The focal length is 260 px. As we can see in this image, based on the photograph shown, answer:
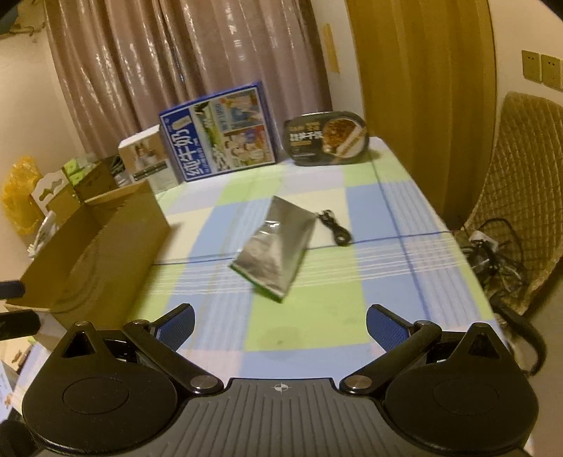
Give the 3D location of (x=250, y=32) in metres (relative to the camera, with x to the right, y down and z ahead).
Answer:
(-0.159, -1.178, 1.119)

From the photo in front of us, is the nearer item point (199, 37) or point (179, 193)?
point (179, 193)

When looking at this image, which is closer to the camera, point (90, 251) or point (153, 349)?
point (153, 349)

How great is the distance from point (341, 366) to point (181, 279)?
291mm

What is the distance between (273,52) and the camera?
3.921 ft

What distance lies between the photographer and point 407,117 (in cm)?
65.0

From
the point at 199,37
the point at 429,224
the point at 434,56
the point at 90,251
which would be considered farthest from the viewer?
the point at 199,37

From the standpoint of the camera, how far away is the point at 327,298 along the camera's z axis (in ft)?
1.074

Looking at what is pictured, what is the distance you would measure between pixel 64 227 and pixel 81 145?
1710 mm

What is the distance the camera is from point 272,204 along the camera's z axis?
1.349 feet

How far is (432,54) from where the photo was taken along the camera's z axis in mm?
493

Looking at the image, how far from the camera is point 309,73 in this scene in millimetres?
1243

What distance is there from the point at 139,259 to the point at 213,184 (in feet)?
1.047

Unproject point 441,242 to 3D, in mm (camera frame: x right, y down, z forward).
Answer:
(250, 0, 347)

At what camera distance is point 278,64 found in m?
1.228

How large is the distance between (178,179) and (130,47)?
1.269m

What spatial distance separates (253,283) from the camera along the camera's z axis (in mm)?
339

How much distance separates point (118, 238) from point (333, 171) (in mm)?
471

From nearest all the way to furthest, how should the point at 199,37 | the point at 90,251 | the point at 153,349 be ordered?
the point at 153,349, the point at 90,251, the point at 199,37

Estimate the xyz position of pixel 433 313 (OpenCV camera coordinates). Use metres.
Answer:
(0.187, 0.085, 0.267)

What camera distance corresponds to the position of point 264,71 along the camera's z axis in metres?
1.276

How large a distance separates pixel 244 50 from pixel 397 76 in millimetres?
1029

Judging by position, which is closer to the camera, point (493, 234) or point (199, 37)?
point (493, 234)
